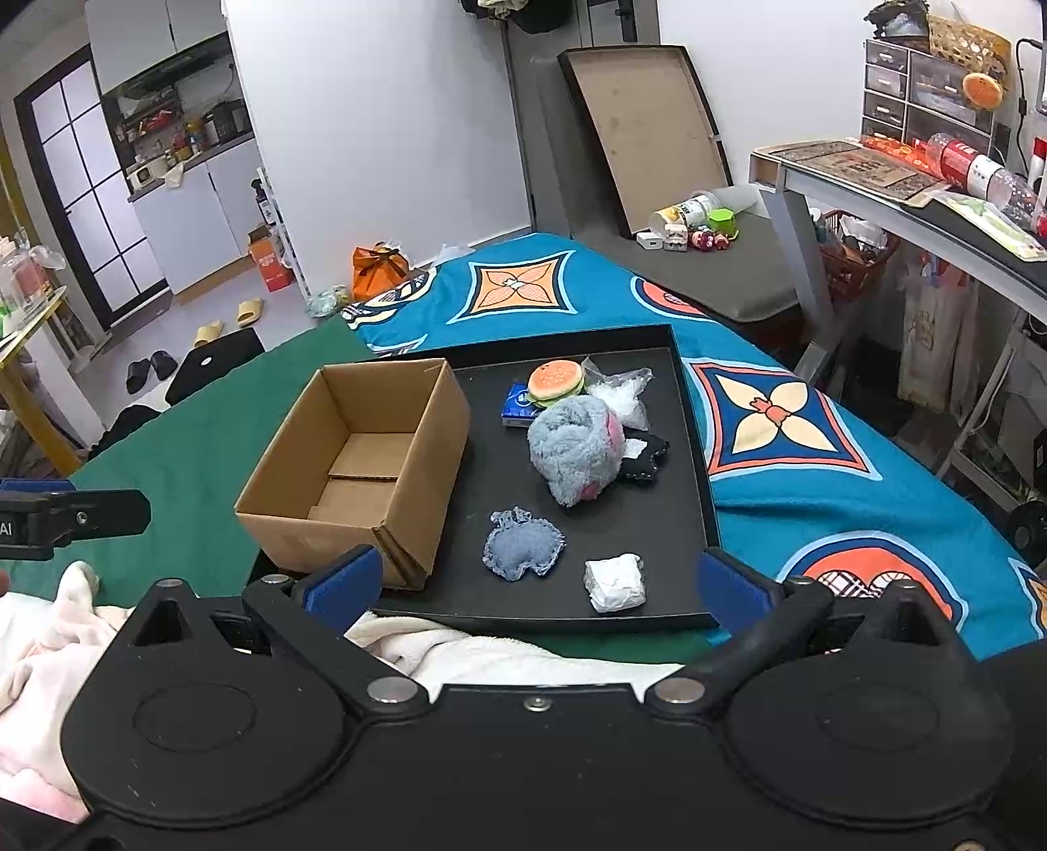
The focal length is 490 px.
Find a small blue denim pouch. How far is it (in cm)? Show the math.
Location: (523, 544)
Edges: (489, 533), (555, 563)
Apparent size = √((555 - 489)² + (563 - 533)²) = 72 px
Actual size ≈ 6.1 cm
Distance = focal length · actual size / apparent size = 490 · 6.1 / 72 = 41.5 cm
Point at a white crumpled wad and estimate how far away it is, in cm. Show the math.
Location: (613, 583)
Edges: (586, 590), (644, 578)
Apparent size = √((644 - 586)² + (590 - 578)²) = 59 px
Actual size ≈ 4.4 cm
Distance = focal length · actual size / apparent size = 490 · 4.4 / 59 = 36.5 cm
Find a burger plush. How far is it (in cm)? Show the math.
Location: (555, 383)
Edges: (527, 393), (583, 369)
Apparent size = √((583 - 527)² + (393 - 369)²) = 61 px
Actual size ≈ 6.1 cm
Distance = focal length · actual size / apparent size = 490 · 6.1 / 61 = 49.0 cm
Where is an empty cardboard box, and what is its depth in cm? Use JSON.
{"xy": [366, 458], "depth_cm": 49.9}
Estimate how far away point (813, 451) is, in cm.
42.7
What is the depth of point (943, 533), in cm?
33.2
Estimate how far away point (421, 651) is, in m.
0.319
